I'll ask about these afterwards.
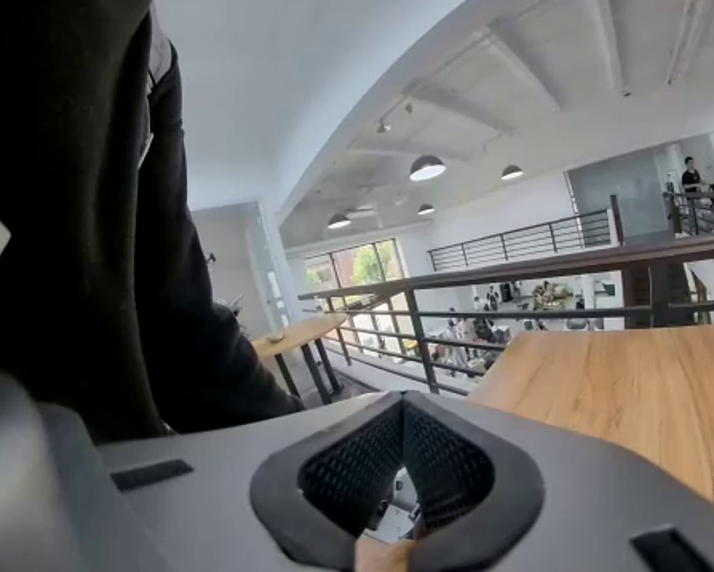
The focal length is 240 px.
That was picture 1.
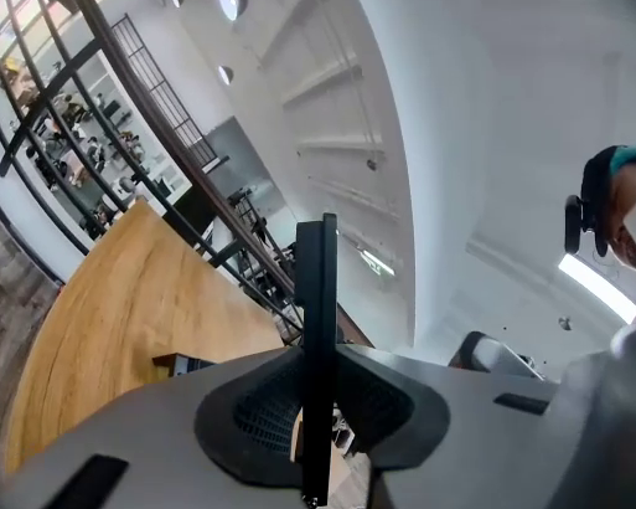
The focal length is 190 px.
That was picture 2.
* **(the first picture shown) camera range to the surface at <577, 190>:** 408 centimeters
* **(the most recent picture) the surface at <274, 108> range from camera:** 496 centimeters
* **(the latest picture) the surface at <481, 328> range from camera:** 316 centimeters
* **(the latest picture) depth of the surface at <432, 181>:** 143 centimeters
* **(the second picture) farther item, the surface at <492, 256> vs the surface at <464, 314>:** The surface at <464, 314>
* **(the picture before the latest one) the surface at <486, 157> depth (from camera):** 539 centimeters
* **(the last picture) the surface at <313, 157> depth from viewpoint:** 527 centimeters
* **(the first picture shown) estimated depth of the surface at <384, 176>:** 612 centimeters
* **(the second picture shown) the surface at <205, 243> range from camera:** 92 centimeters
